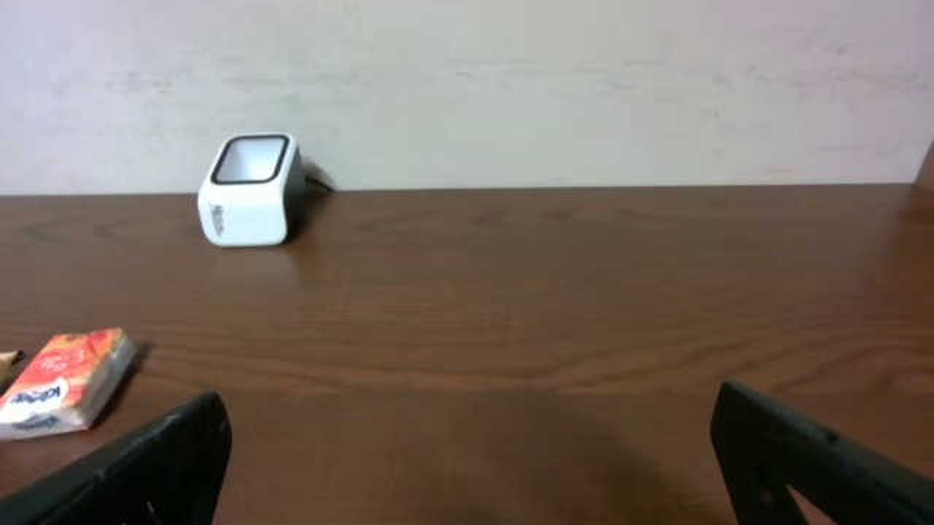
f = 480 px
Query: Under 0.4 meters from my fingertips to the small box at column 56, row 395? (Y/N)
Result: Y
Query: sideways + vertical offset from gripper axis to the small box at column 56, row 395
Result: left 0.245 meters / down 0.120 meters
